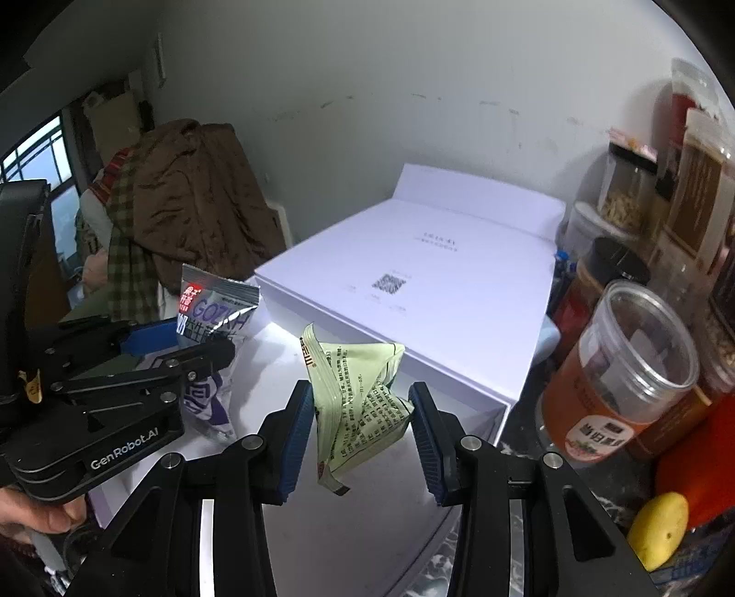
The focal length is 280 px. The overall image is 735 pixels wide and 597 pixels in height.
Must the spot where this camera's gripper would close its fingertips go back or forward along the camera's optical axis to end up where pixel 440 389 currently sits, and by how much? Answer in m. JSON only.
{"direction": "forward", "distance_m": 0.031}

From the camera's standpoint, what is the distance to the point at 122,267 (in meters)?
0.47

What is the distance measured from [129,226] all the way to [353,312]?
0.60 metres

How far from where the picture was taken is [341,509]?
14.5 cm

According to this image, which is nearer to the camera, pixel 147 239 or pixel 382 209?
pixel 382 209

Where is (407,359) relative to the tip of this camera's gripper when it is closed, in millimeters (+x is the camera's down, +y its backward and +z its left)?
(-9, -35, -25)

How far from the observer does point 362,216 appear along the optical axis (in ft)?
1.02

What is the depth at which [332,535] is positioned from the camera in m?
0.13

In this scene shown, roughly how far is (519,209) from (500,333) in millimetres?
200

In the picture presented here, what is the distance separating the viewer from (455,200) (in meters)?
0.32

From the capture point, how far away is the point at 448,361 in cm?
15.2

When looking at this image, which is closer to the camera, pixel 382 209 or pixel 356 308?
pixel 356 308

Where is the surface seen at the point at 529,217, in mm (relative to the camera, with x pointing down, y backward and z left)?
(-111, -271, -192)

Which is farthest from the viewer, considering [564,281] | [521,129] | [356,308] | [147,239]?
[147,239]

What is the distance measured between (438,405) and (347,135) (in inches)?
18.19

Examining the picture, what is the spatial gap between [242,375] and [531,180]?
1.235ft

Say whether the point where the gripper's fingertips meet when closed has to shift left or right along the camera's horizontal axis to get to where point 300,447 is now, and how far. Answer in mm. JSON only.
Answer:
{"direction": "left", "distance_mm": 21}

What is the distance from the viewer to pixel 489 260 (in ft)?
0.74

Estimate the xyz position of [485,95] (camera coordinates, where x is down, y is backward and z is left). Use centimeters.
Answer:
(-26.3, -24.0, -14.8)

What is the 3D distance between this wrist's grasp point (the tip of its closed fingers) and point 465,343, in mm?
71

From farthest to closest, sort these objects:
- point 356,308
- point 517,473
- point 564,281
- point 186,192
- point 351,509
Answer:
point 186,192
point 564,281
point 356,308
point 351,509
point 517,473

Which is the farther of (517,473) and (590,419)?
(590,419)

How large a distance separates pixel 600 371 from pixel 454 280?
4.96 inches

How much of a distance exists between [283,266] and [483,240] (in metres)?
0.19

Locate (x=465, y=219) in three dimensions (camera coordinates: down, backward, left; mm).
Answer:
(-107, -297, -117)

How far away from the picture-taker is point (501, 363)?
14.7 centimetres

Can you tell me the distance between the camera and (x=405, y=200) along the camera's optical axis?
0.35 metres
